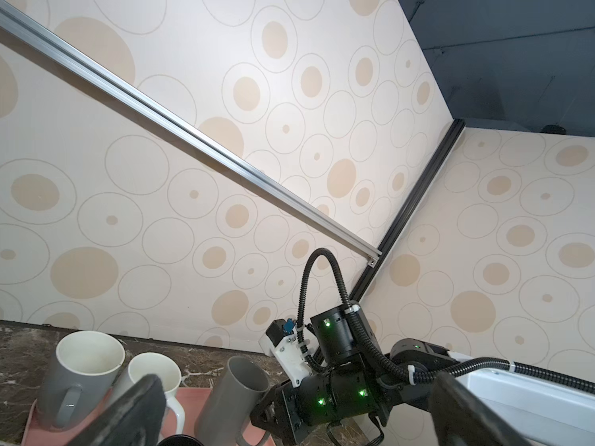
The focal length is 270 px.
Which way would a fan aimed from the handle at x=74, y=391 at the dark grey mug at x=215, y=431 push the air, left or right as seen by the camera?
Right.

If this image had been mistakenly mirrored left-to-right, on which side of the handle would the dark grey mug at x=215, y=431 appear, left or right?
Left.

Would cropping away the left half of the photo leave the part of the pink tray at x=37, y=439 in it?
No.

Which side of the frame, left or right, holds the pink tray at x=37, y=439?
Left.

